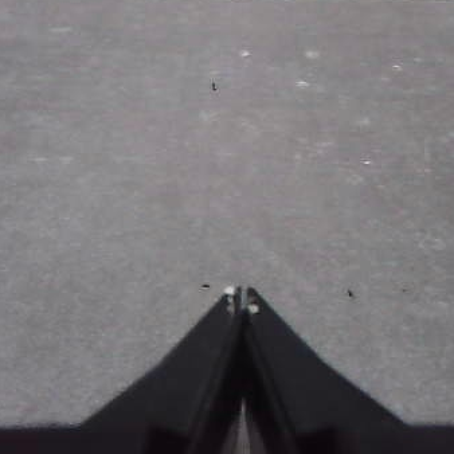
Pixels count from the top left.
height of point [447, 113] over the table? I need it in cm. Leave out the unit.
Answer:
0.0
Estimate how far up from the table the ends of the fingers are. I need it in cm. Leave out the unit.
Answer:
11.9
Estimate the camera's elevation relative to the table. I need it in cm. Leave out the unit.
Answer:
21.4
